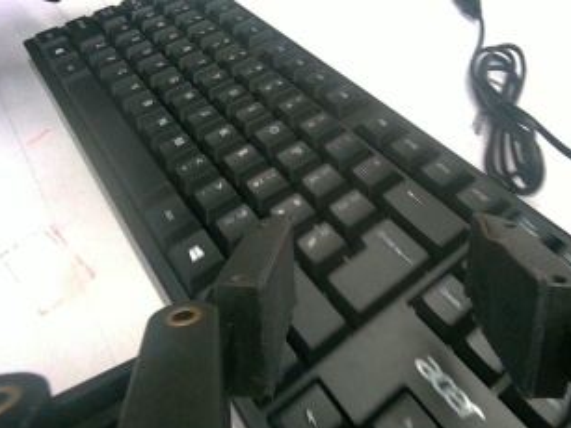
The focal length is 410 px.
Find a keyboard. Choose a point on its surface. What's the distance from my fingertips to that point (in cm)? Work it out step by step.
Where the fingertips would meet: pixel (376, 253), depth: about 11.2 cm
Keyboard: pixel (231, 134), depth: about 18.6 cm
Forward = object depth - fingertip depth = 18.6 - 11.2 = 7.4 cm
Right of the fingertips: about -6.1 cm
Down from the fingertips: about -4.9 cm
Total distance = sqrt(forward^2 + right^2 + down^2) = sqrt(7.4^2 + (-6.1)^2 + (-4.9)^2) = 10.8 cm
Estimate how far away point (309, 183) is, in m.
0.16
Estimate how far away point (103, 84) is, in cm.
22.4
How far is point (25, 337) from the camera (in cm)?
15.2
